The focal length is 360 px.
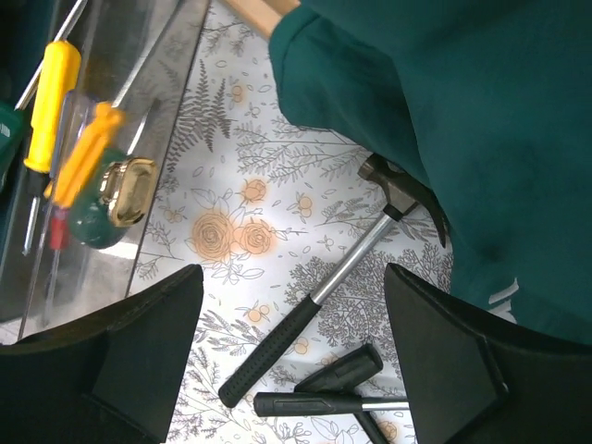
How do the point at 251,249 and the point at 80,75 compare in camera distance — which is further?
the point at 251,249

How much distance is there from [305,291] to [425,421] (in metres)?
0.20

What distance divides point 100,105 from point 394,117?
176mm

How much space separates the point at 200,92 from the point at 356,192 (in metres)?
0.16

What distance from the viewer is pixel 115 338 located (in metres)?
0.08

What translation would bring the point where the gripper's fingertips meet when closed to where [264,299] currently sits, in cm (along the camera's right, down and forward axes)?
(-2.6, 4.3, 15.9)

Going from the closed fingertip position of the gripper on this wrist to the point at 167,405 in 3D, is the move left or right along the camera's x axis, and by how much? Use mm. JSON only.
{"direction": "left", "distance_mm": 38}

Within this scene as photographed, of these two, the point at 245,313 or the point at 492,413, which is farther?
the point at 245,313

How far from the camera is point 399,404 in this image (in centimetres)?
26.0

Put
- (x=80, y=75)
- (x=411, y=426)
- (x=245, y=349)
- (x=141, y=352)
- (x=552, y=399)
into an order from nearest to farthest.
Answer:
(x=552, y=399) < (x=141, y=352) < (x=80, y=75) < (x=411, y=426) < (x=245, y=349)

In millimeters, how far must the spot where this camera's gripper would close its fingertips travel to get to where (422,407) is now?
67

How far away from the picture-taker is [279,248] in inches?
11.82

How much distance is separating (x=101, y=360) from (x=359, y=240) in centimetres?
21.7

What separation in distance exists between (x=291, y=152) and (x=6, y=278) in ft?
0.81

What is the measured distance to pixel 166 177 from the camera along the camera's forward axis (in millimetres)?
326

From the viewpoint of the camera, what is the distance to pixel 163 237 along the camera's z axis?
13.08 inches

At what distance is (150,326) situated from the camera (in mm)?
96

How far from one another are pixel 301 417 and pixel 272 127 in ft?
0.80

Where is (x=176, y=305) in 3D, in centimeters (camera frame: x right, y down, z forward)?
(-3.9, 2.6, 11.6)

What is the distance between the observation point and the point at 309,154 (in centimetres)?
28.6

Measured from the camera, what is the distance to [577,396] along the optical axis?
5.1cm

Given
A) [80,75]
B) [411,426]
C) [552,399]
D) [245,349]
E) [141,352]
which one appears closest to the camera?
[552,399]

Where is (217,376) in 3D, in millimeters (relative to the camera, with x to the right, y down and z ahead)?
(-71, 137, 328)

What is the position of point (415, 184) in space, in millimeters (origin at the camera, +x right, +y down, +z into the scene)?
(82, -29, 249)

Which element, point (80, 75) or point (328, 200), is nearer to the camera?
point (80, 75)

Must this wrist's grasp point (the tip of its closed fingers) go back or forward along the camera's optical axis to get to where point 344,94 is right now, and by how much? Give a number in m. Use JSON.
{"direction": "forward", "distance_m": 0.071}

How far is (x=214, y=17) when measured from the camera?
299mm
